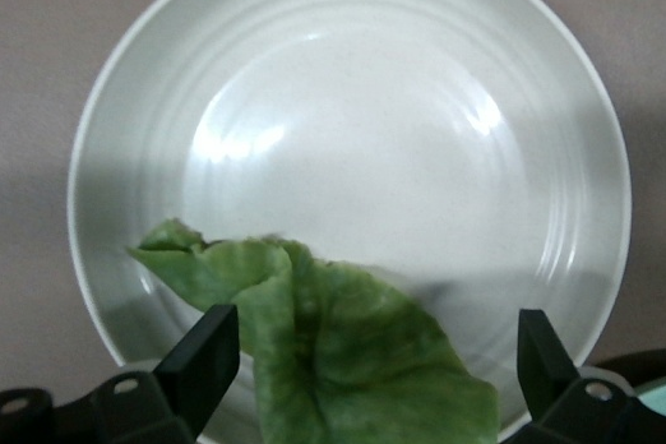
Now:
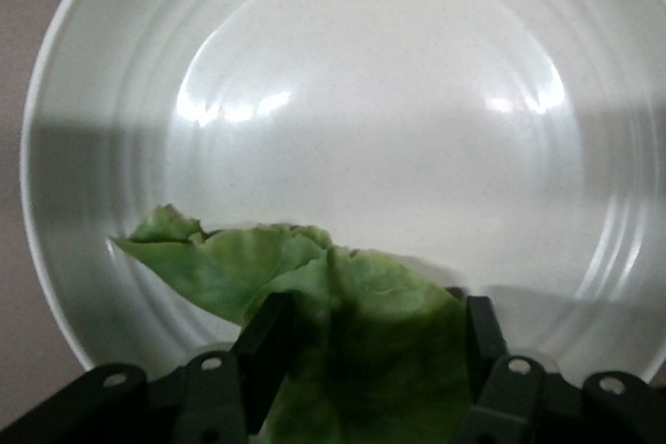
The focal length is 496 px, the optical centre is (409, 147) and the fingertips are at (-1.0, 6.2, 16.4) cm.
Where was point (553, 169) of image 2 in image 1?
[503, 186]
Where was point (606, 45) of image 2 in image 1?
[536, 83]
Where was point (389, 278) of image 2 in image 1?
[357, 284]
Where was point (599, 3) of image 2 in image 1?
[526, 51]
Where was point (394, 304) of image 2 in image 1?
[361, 305]
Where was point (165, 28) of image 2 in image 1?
[178, 92]
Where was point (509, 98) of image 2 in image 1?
[463, 132]
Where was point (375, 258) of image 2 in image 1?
[347, 268]
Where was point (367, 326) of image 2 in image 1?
[340, 324]
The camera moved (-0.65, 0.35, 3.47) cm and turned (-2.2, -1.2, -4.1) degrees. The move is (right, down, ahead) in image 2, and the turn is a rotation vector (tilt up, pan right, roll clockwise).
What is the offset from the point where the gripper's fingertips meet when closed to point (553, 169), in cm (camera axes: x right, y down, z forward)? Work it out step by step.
Same point in image 1: (503, 186)
Lens distortion: small
Without the rotation = (503, 186) rotated by (2.2, 1.2, 4.1) degrees = (511, 174)
Disparity in x = 511 − 553 = -42 px
Pixels from centre = 511 − 409 = 102 px
Depth = (focal length × move right − pixels from centre × move ahead) / disparity = (496 × (-0.65) − 102 × 3.47) / (-42) = (-322.4 − 353.94) / (-42) = -676.34 / (-42) = 16.1 cm
Right of the camera = (x − centre x) × depth / focal length = (553 − 409) × 16.1 / 496 = 4.7 cm
Down from the camera = (y − centre y) × depth / focal length = (169 − 147) × 16.1 / 496 = 0.7 cm
From the fingertips = (right, down, depth) − fingertips = (4.7, 0.7, 16.1) − (-1.0, 6.2, 16.4) = (5.7, -5.5, -0.3) cm
Between the fingers? no
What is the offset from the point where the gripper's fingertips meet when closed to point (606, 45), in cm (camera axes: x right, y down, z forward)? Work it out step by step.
Same point in image 1: (536, 83)
Lens distortion: small
Without the rotation = (536, 83) rotated by (2.2, 1.2, 4.1) degrees = (553, 73)
Disparity in x = 553 − 606 = -53 px
Pixels from centre = 553 − 409 = 144 px
Depth = (focal length × move right − pixels from centre × move ahead) / disparity = (496 × (-0.65) − 144 × 3.47) / (-53) = (-322.4 − 499.68) / (-53) = -822.08 / (-53) = 15.5 cm
Right of the camera = (x − centre x) × depth / focal length = (606 − 409) × 15.5 / 496 = 6.2 cm
Down from the camera = (y − centre y) × depth / focal length = (45 − 147) × 15.5 / 496 = -3.2 cm
From the fingertips = (right, down, depth) − fingertips = (6.2, -3.2, 15.5) − (-1.0, 6.2, 16.4) = (7.2, -9.4, -0.9) cm
Between the fingers? no
